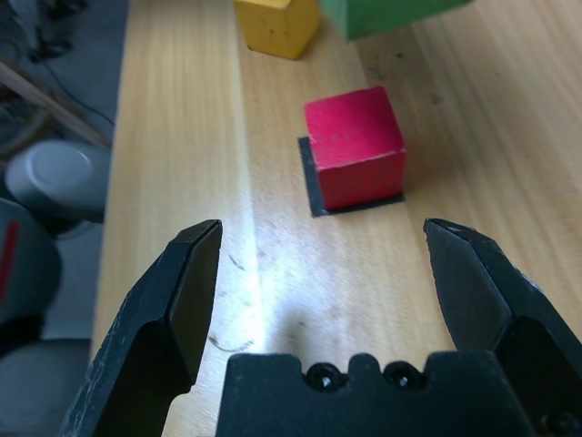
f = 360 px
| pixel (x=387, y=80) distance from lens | 22.4 centimetres |
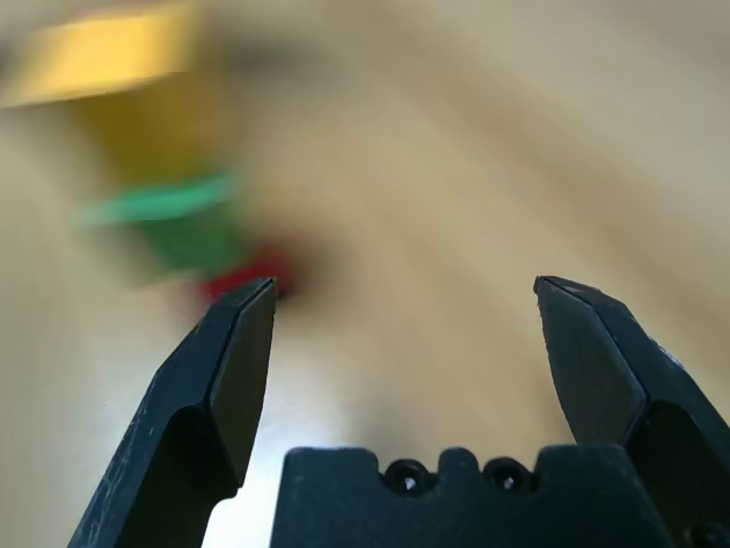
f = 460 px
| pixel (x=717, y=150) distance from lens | 25.3 centimetres |
